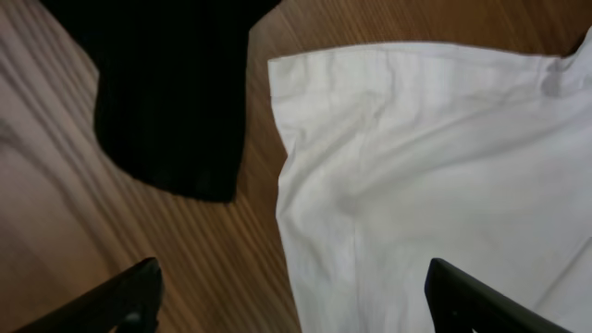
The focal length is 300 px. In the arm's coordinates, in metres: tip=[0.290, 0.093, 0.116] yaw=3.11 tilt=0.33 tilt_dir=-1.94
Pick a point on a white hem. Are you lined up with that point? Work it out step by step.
White hem: pixel (390, 57)
Spot straight below the gripper: (275, 186)
Offset right in the image: about 0.084 m
Offset up in the image: about 0.096 m
Image right, in the arm's axes = (cos(yaw), sin(yaw)) = (cos(3.11), sin(3.11)) = (-1.000, 0.032)
Image up, in the arm's axes = (-sin(yaw), cos(yaw)) = (-0.032, -1.000)
Move = offset right * image right + offset up * image up = 0.084 * (-1.000, 0.032) + 0.096 * (-0.032, -1.000) = (-0.087, -0.093) m
Target = tip + move = (0.290, 0.093) + (-0.087, -0.093) = (0.203, 0.000) m
Distance to move = sqrt((-0.087)^2 + (-0.093)^2) = 0.127 m
Lined up (within 0.02 m)? 0.127 >= 0.02, so no
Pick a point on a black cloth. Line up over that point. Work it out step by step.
Black cloth: pixel (166, 92)
Spot straight below the gripper: (275, 186)
Offset right in the image: about -0.066 m
Offset up in the image: about 0.065 m
Image right, in the arm's axes = (cos(yaw), sin(yaw)) = (cos(3.11), sin(3.11)) = (-1.000, 0.032)
Image up, in the arm's axes = (-sin(yaw), cos(yaw)) = (-0.032, -1.000)
Move = offset right * image right + offset up * image up = -0.066 * (-1.000, 0.032) + 0.065 * (-0.032, -1.000) = (0.064, -0.067) m
Target = tip + move = (0.290, 0.093) + (0.064, -0.067) = (0.354, 0.026) m
Distance to move = sqrt(0.064^2 + (-0.067)^2) = 0.093 m
Lined up before moving (within 0.02 m)? 0.093 >= 0.02, so no
